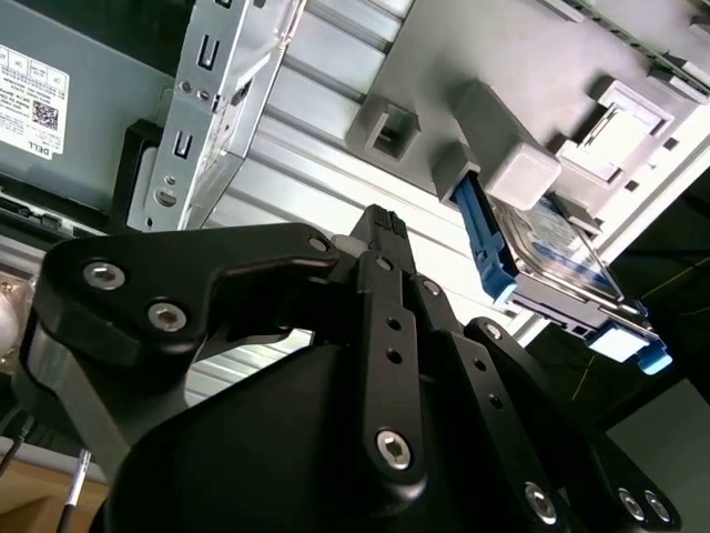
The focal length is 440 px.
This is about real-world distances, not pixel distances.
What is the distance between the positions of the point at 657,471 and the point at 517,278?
185.5 centimetres

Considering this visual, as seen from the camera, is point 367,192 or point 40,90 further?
point 367,192

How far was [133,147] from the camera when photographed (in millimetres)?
179

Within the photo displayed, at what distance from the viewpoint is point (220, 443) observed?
0.061 m

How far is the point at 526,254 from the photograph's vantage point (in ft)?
0.793

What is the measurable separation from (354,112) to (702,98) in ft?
0.777

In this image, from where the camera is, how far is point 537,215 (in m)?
0.304

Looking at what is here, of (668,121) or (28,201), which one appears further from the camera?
(668,121)

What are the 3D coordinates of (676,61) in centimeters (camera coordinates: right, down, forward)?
(21.1, -13.2, 28.4)

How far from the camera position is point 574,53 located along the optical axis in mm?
300

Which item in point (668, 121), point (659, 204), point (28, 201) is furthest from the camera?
point (659, 204)

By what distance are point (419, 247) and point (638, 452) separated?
1792 millimetres

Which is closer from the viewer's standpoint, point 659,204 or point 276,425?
point 276,425

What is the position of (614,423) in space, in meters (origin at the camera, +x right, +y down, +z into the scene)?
(1.061, 0.649, 1.769)

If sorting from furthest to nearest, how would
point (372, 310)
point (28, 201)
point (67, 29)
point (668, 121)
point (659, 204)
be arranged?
point (659, 204) > point (668, 121) > point (28, 201) > point (67, 29) > point (372, 310)

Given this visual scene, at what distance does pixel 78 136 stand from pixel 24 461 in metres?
1.013

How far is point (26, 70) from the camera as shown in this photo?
17.5 centimetres

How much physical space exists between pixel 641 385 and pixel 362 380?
6.550 ft

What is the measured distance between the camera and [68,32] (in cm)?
16.6

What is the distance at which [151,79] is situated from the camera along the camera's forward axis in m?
0.175

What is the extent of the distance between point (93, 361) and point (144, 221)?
5.62 inches

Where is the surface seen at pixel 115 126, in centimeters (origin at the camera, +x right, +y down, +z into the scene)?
(-10.2, -5.9, 18.6)

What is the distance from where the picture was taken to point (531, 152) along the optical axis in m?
0.200
